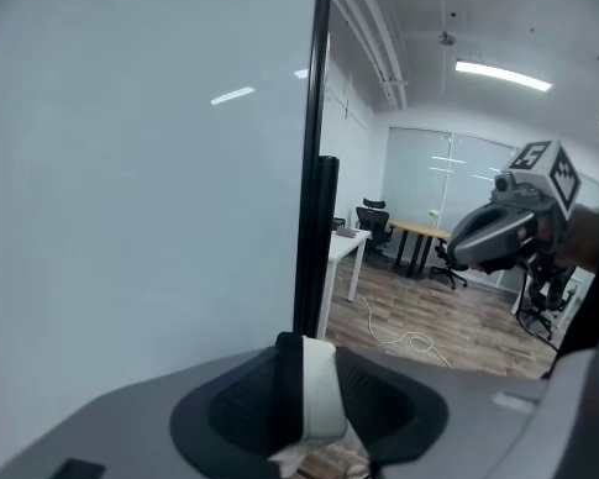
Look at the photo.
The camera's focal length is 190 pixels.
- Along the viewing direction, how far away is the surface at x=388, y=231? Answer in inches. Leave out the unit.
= 117.9
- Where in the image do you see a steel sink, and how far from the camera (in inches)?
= not found
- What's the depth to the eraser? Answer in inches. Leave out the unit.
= 3.5
